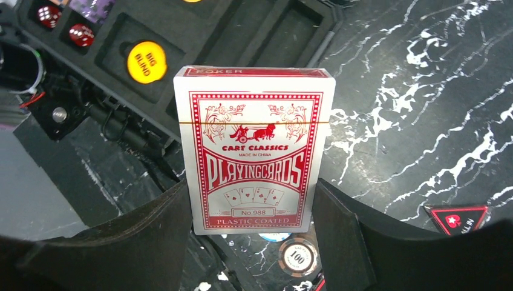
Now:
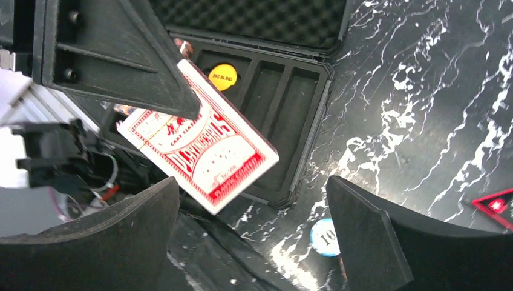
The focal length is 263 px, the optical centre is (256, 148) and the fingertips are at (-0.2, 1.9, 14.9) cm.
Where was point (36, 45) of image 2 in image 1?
out of view
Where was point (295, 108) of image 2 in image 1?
[280, 54]
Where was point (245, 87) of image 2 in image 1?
[221, 9]
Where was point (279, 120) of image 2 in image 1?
[256, 64]
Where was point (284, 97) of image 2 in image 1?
[270, 37]
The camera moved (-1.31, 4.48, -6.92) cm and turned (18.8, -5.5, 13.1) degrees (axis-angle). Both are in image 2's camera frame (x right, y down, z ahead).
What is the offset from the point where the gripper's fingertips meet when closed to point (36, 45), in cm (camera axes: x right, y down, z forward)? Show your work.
Same point in image 1: out of view, so can't triangulate
Estimated depth ≈ 13.1 cm
Right of the camera ≈ -11.1 cm
Down from the camera ≈ -5.2 cm
Offset = (right, down, depth) − fingertips = (-11.1, -5.2, 13.1) − (-0.2, 1.9, 14.9) = (-10.9, -7.1, -1.8) cm
Between the fingers? no
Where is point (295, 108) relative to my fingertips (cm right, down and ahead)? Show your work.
Same point in image 1: (280, 54)
Lens distortion: small
With the camera's turn undone = (280, 54) rotated by (-18.8, 5.5, -13.1) degrees = (292, 137)
Disparity in y = 137 − 108 = 29 px
Pixels from centre = 137 − 148 = -11 px
Depth = (focal length × move down − pixels from centre × move ahead) ÷ disparity = (263 × 4.48 − (-11) × (-6.92)) ÷ 29 = (1178.24 − 76.12) ÷ 29 = 1102.12 ÷ 29 = 38.0 cm
Right of the camera = (x − centre x) × depth ÷ focal length = (295 − 256) × 38.0 ÷ 263 = 5.6 cm
Down from the camera = (y − centre y) × depth ÷ focal length = (108 − 148) × 38.0 ÷ 263 = -5.8 cm
Offset = (right, down, depth) − fingertips = (5.6, -5.8, 38.0) − (-0.2, 1.9, 14.9) = (5.8, -7.7, 23.1) cm
Between the fingers? no
